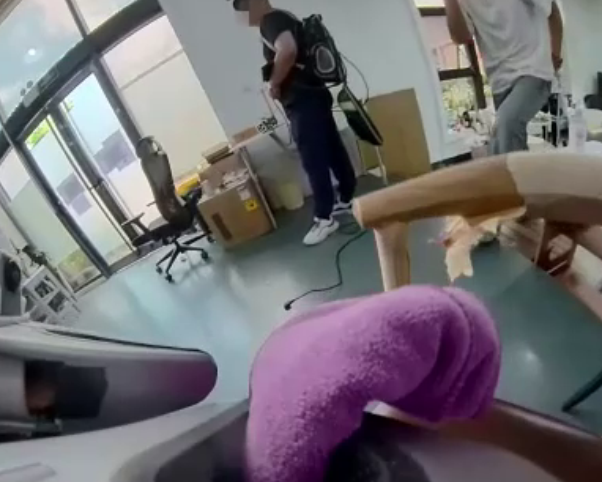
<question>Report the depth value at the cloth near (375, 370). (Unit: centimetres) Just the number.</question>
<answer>5.9</answer>
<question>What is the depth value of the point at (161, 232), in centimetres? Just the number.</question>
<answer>181.4</answer>
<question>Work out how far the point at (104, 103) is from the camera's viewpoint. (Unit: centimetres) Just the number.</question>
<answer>208.8</answer>
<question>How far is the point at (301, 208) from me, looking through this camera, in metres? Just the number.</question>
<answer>2.195</answer>
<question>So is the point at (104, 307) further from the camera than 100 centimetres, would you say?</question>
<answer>yep</answer>
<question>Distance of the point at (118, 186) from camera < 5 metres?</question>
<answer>yep</answer>
